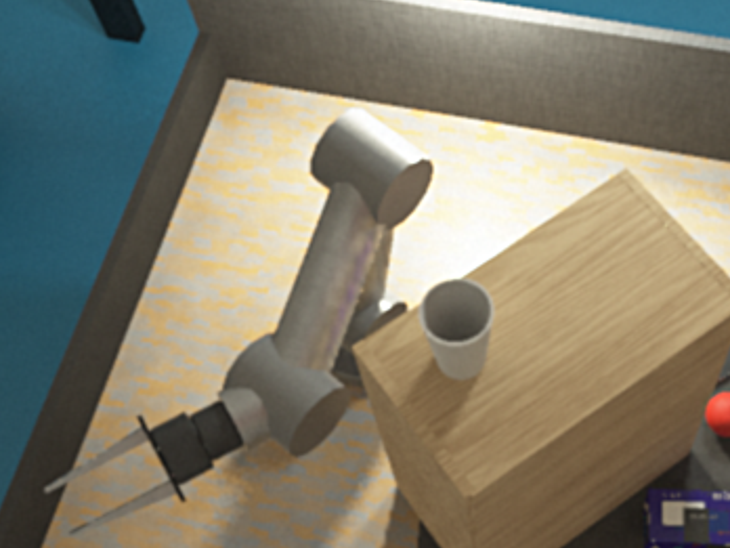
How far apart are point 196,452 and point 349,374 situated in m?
0.372

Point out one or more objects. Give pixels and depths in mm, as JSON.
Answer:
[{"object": "cup", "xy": [458, 320], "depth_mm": 1140}]

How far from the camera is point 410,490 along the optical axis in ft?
4.796

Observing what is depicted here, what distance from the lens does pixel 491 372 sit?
1.146 metres

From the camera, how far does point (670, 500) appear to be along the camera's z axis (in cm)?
144.8

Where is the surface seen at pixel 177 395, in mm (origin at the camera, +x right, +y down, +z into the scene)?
(-270, 178, 1683)

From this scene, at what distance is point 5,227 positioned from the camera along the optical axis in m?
2.856

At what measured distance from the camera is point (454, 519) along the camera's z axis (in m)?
1.248

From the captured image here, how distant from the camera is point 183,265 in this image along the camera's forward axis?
178.7 centimetres

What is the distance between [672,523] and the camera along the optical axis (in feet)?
4.702

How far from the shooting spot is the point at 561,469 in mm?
1205

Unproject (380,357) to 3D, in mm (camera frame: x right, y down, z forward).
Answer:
(17, 86, 1169)
